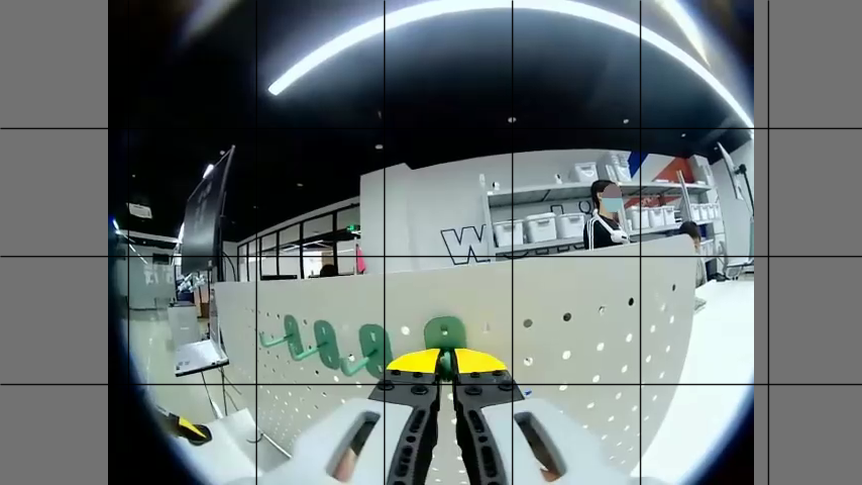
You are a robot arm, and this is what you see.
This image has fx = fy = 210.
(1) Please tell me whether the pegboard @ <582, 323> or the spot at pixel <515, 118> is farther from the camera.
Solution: the spot at pixel <515, 118>
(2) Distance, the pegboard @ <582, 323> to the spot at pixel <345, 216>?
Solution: 3.97 m
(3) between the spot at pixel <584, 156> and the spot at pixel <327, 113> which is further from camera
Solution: the spot at pixel <584, 156>
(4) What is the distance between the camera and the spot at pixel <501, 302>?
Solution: 0.12 m
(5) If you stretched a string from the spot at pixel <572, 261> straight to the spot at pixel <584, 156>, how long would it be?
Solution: 3.22 m
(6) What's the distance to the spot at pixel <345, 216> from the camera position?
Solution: 3.56 m
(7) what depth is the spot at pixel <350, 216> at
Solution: 3.53 m
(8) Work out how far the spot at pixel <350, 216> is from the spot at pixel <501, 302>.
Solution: 3.85 m
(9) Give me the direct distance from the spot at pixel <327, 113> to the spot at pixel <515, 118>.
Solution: 2.09 m
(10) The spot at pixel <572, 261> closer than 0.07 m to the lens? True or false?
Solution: false
